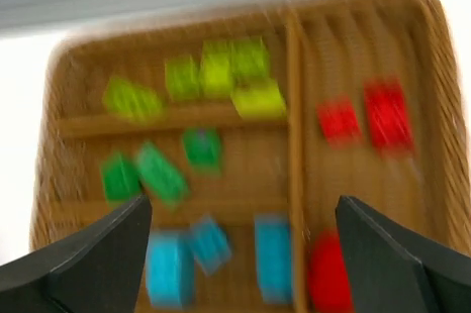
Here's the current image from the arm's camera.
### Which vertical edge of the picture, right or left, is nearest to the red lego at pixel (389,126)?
Right.

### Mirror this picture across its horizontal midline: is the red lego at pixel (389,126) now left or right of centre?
Right.

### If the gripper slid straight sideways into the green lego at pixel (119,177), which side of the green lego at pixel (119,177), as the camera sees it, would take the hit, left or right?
Right.

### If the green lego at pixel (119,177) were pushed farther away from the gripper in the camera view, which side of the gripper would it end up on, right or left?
Left.

